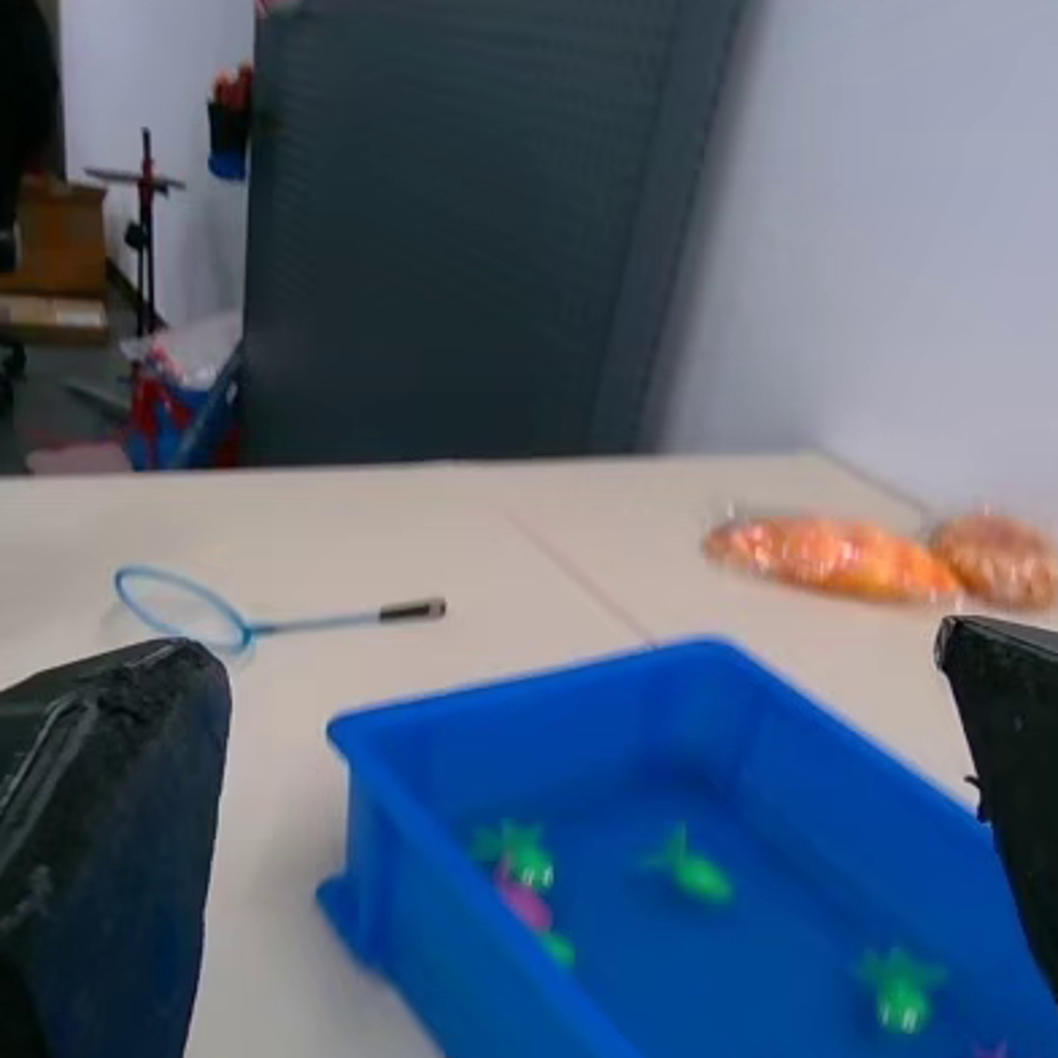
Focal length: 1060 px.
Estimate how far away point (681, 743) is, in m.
0.440
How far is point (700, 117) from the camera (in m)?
1.032
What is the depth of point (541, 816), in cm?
40.4
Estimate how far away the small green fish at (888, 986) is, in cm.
32.7
